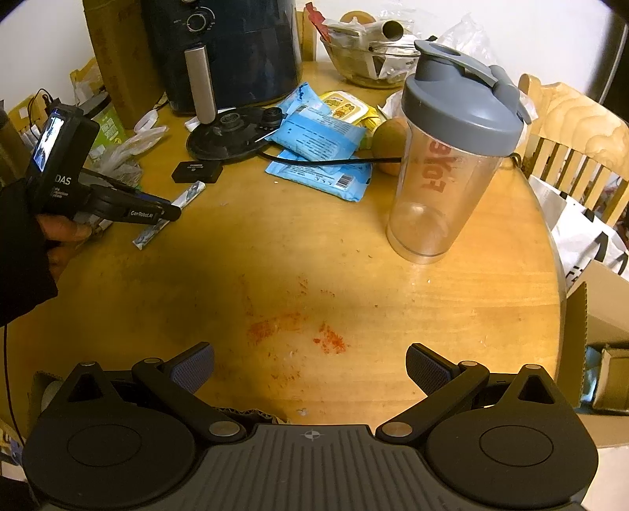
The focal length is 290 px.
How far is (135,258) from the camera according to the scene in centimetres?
30.0

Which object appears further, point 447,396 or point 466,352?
point 466,352

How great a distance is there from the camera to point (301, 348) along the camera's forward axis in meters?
0.249

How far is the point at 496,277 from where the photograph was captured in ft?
0.914

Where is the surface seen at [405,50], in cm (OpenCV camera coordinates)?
(15.0, -37.6, 36.6)

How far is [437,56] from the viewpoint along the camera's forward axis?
132 millimetres

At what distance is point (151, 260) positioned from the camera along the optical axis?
11.72 inches

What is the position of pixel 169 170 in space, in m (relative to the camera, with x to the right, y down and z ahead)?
(-0.212, -0.154, 0.371)

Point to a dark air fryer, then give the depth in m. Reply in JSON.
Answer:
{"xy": [232, 51], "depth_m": 0.341}

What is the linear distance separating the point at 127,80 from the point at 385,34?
429mm

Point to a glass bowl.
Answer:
(366, 59)

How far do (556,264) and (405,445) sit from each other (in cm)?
38.3

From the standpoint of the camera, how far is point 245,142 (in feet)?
1.208

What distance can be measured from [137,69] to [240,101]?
22.3 cm

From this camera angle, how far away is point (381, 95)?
0.468m

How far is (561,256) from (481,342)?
1.156 feet

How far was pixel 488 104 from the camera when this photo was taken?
0.136 meters

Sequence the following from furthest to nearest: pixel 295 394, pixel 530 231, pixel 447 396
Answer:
pixel 530 231 → pixel 295 394 → pixel 447 396

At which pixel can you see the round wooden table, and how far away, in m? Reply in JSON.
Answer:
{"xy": [354, 275], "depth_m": 0.283}

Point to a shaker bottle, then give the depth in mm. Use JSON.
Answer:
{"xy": [452, 153], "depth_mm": 166}

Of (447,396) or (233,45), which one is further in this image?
(233,45)
